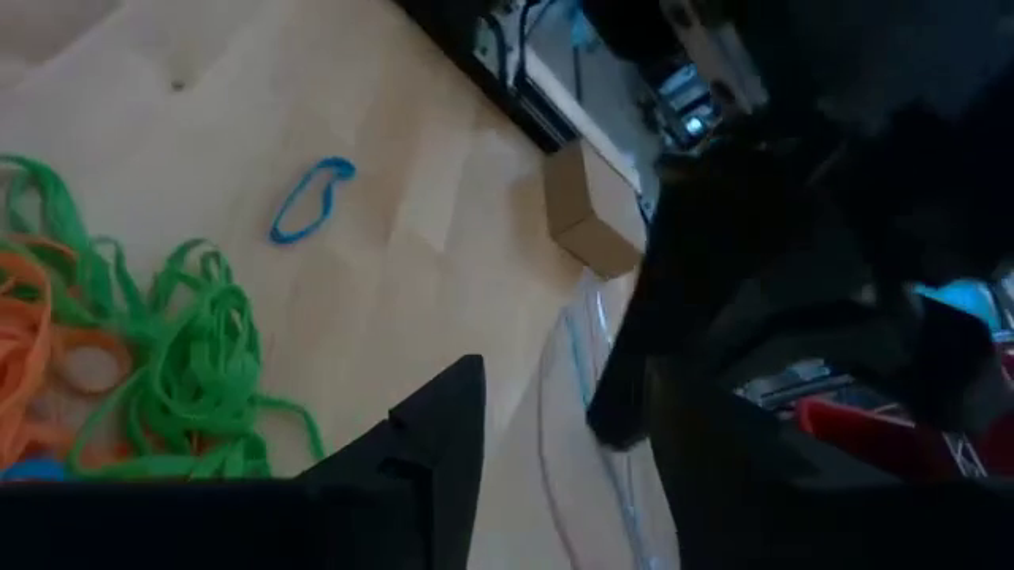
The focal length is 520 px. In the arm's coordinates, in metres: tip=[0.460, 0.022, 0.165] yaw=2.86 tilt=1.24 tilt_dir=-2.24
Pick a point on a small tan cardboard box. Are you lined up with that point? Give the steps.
Small tan cardboard box: pixel (596, 227)
Where the gripper would land if it went straight down: (218, 523)
Error right in the picture ~ 0.222 m
Error up in the picture ~ 0.301 m
Picture right, in the arm's axes = (cos(yaw), sin(yaw)) = (cos(2.86), sin(2.86)) = (-0.961, 0.278)
Picture up, in the arm's axes = (-sin(yaw), cos(yaw)) = (-0.278, -0.961)
Move = error right * picture right + error up * picture up = 0.222 * (-0.961, 0.278) + 0.301 * (-0.278, -0.961) = (-0.297, -0.228) m
New position = tip + move = (0.460, 0.022) + (-0.297, -0.228) = (0.163, -0.206) m
Length of the move = sqrt((-0.297)**2 + (-0.228)**2) = 0.374 m
Lined up (within 0.02 m)? 0.374 >= 0.02, so no
